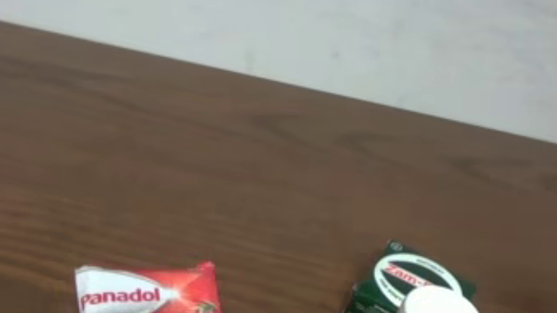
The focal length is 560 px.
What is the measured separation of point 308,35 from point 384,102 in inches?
4.38

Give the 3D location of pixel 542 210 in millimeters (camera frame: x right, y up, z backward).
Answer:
(240, -49, -486)

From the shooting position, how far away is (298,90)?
608mm

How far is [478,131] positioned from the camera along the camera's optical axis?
23.78 inches

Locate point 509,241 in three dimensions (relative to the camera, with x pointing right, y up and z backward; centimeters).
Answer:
(18.8, -6.9, -43.5)

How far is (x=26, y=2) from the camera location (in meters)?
0.604

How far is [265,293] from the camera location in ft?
1.122

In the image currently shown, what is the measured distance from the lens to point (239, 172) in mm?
452

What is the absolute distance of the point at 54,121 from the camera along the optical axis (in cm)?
46.9

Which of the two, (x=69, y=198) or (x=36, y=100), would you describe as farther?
(x=36, y=100)

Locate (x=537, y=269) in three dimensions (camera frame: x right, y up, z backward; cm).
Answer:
(19.9, -8.7, -41.0)

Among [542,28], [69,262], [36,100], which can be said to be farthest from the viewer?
[542,28]

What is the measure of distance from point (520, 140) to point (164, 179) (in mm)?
402

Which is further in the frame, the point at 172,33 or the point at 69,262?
the point at 172,33

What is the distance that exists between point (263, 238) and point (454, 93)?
0.320 meters

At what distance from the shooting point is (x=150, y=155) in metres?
0.449

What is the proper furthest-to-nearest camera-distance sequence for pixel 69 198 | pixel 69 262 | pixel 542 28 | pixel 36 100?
1. pixel 542 28
2. pixel 36 100
3. pixel 69 198
4. pixel 69 262

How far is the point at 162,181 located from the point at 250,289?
0.122 meters

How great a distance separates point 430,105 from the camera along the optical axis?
610 millimetres

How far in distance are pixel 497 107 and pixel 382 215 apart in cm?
25.4

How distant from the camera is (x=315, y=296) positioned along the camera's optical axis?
0.348m

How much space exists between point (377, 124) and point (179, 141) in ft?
0.685

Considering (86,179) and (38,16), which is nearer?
(86,179)
